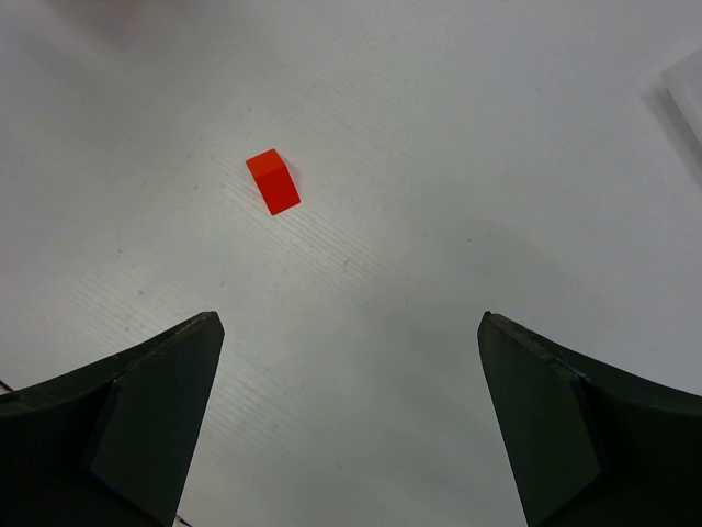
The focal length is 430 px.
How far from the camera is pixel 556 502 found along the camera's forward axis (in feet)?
0.30

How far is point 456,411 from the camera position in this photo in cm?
32.1

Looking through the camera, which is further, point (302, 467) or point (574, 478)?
point (302, 467)

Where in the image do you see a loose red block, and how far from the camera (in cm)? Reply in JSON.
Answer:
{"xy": [273, 181], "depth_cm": 31.4}

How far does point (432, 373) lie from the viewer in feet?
1.06

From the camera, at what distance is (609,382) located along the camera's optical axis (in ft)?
0.27

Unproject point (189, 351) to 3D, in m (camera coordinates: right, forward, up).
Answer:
(-0.044, 0.121, -0.025)

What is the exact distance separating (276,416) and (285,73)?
0.866ft

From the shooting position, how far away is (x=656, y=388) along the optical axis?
0.262 ft

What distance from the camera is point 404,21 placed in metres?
0.35

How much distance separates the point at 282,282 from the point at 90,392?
246 mm

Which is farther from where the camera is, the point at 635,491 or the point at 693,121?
the point at 693,121

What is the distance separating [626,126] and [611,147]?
24 mm

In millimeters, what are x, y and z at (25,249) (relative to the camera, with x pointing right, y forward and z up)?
(-237, 315, 9)

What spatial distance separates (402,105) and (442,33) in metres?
0.07

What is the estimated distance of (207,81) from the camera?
33.8 centimetres

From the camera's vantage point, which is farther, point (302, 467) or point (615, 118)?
point (615, 118)

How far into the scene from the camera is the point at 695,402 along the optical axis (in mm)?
73
